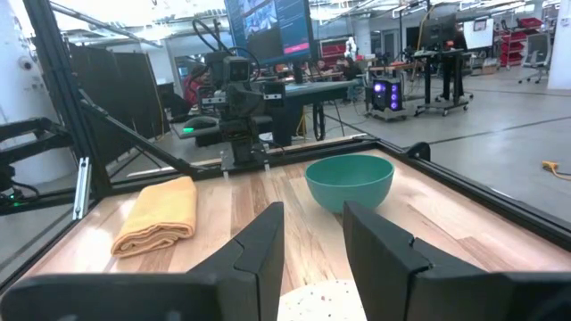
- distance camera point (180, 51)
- About 4852 mm
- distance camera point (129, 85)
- About 3802 mm
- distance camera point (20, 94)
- About 3128 mm
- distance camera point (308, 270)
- About 367 mm
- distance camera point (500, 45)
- About 5355 mm
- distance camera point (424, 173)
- About 603 mm
